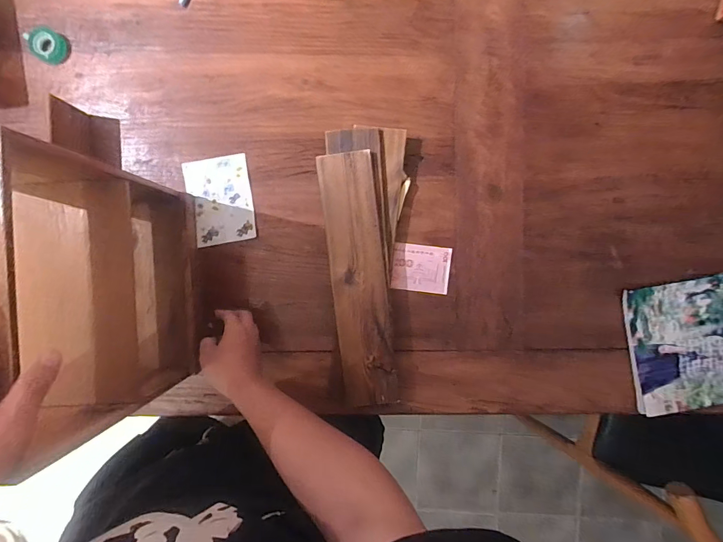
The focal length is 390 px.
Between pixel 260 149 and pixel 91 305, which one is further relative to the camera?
pixel 260 149

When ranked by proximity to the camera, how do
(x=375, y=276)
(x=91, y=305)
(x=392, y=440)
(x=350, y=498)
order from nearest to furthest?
(x=350, y=498), (x=91, y=305), (x=375, y=276), (x=392, y=440)

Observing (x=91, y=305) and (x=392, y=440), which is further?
(x=392, y=440)

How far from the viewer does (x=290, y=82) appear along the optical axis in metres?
0.64

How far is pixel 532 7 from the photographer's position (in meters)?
0.63

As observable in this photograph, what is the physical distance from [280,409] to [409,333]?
0.25 m

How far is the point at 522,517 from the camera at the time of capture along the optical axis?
1.47 metres

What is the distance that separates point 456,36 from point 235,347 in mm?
599

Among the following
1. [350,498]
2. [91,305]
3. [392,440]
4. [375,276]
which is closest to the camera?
[350,498]

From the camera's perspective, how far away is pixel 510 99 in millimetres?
637

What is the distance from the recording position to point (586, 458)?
115.5cm

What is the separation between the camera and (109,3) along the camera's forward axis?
0.64 meters

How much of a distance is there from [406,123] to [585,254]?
36.6 centimetres

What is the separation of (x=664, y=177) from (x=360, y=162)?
497 mm

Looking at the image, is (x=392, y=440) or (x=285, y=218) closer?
(x=285, y=218)

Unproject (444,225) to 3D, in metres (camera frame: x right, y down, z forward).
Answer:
(0.138, -0.075, 0.646)

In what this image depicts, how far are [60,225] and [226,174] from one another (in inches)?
9.74

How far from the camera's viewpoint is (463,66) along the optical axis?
639mm

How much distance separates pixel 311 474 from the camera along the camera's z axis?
42.1 cm

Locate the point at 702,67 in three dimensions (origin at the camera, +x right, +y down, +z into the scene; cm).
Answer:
(54.4, -32.5, 62.7)

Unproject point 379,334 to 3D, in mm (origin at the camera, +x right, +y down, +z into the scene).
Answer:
(27, 99, 610)

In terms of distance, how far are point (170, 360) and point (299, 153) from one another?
402mm

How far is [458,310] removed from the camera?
0.65 metres
